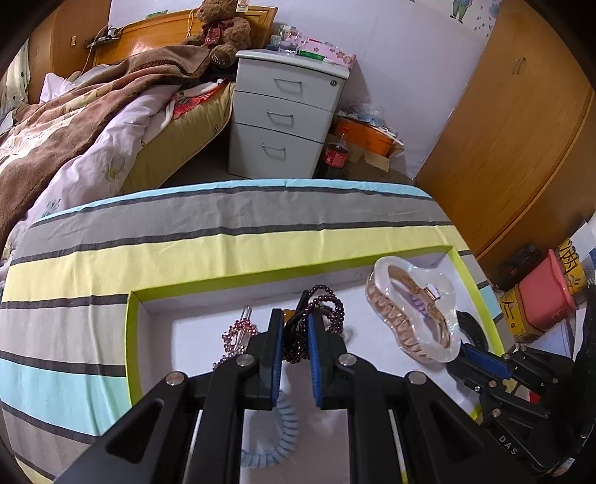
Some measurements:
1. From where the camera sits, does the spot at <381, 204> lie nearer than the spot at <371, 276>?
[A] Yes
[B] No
[B]
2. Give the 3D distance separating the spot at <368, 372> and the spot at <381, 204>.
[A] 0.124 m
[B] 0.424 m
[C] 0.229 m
[C]
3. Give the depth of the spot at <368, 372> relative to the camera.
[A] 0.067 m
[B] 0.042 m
[A]
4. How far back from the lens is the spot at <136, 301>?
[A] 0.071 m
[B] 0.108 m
[B]
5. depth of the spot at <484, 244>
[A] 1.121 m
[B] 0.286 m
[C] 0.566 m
[C]
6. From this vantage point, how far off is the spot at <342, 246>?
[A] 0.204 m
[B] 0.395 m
[A]
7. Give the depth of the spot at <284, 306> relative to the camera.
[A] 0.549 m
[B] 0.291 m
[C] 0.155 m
[C]
